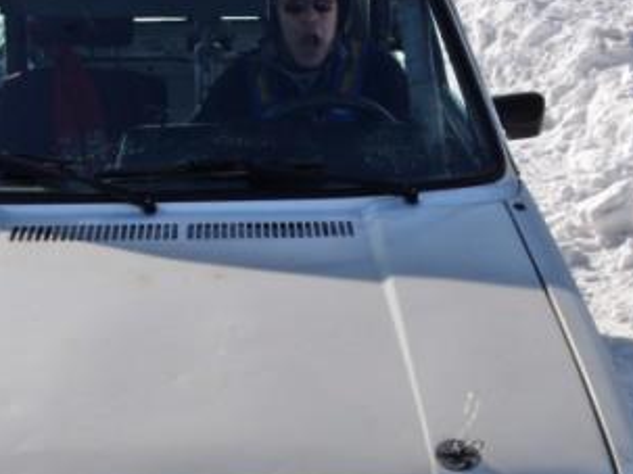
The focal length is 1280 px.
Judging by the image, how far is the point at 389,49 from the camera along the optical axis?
3.59m

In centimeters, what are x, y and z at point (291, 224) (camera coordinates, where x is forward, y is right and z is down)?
(307, -6, -3)

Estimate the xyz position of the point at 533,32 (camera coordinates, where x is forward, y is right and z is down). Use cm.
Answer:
(977, 162, -152)

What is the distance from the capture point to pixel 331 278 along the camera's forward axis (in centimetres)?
283

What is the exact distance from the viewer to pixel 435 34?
3612 millimetres

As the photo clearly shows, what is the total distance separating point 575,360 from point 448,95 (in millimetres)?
1160

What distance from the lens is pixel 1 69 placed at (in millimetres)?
3526

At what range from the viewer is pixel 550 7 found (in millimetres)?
10713

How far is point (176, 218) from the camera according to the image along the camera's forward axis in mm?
3094

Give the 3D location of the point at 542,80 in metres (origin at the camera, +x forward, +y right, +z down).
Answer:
(8.71, 1.51, -1.04)

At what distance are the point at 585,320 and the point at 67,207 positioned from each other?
1269mm

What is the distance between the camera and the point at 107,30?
3.50 meters

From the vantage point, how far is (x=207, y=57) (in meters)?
3.56

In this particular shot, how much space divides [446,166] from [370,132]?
22cm

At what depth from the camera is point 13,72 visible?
3.52m
